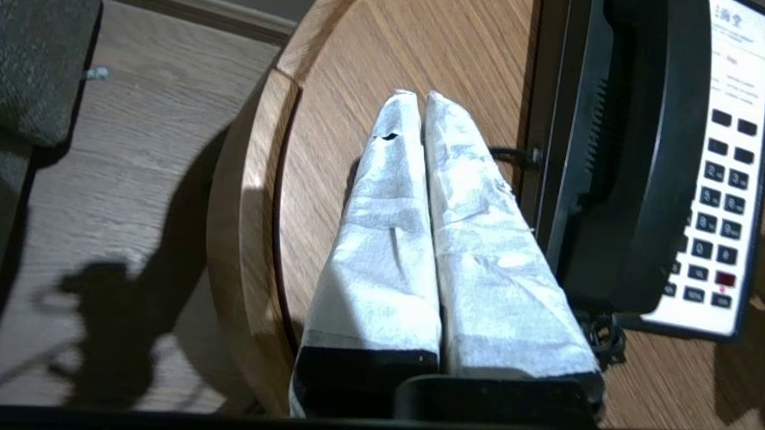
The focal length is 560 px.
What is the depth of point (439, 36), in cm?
32.9
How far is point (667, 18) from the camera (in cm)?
26.7
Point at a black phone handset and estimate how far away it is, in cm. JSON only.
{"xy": [617, 123], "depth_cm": 28.2}
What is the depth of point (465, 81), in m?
0.328
